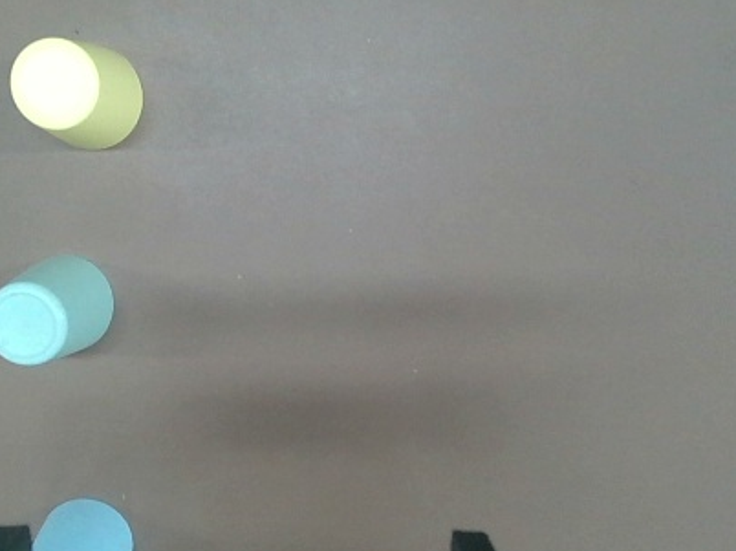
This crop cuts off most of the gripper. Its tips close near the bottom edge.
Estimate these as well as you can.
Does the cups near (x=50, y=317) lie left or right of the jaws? left
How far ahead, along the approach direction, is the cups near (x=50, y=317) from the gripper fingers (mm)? 302
